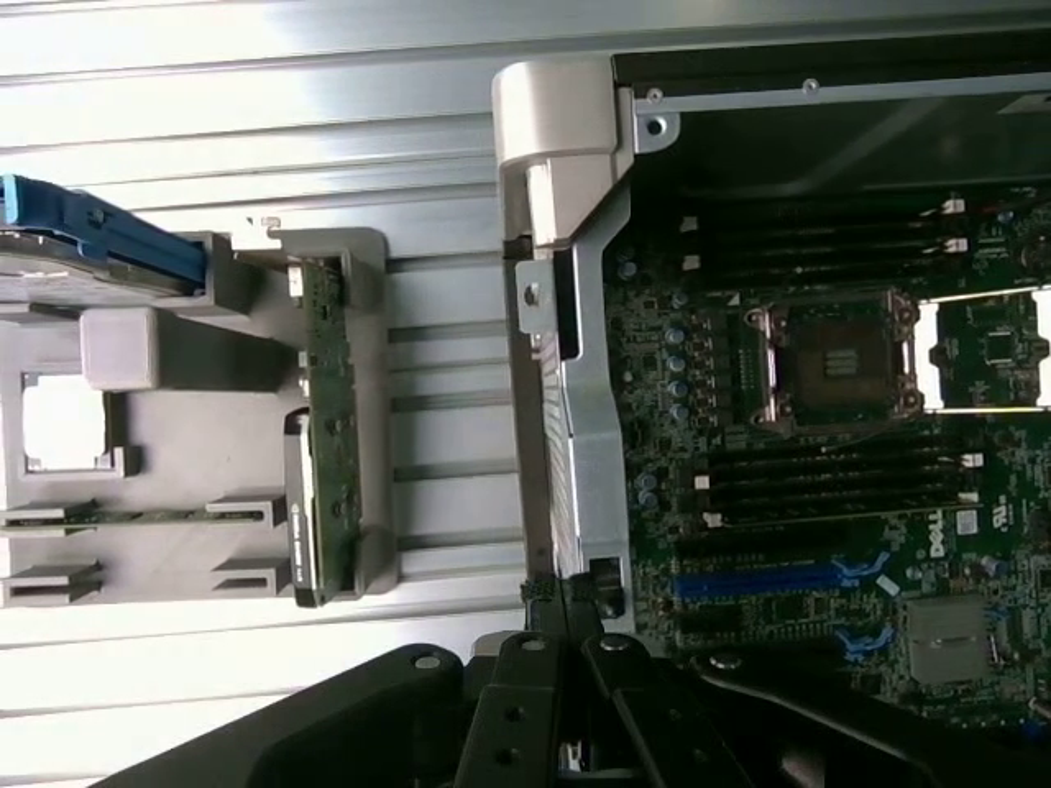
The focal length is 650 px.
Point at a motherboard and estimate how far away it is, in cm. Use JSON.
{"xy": [830, 365], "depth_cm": 35.4}
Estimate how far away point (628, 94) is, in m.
0.202
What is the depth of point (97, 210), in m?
0.240
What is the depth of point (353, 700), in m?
0.089
